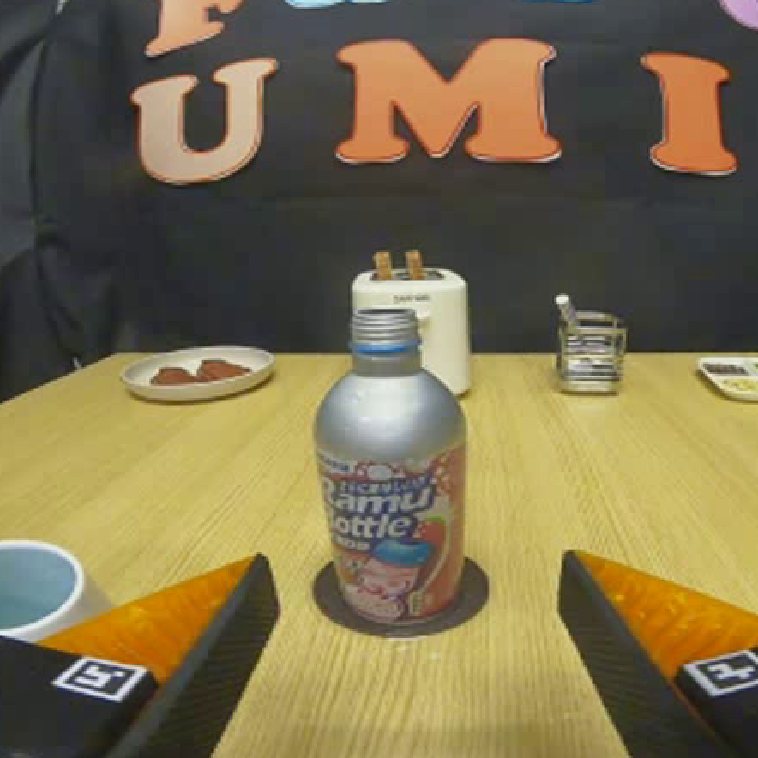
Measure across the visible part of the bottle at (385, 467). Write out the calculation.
Actual size ~ 6.7 cm
Edge pixels: (318, 467), (465, 467)
Size in the image = 465 - 318 = 147 px
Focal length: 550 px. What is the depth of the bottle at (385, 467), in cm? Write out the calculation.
Distance from the camera = focal length * actual size / size in the image = 550 * 6.7 / 147 = 25.1 cm
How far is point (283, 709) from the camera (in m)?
0.196
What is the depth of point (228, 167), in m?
0.942
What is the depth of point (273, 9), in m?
0.844
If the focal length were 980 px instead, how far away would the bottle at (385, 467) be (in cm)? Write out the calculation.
Distance from the camera = focal length * actual size / size in the image = 980 * 6.7 / 147 = 44.7 cm
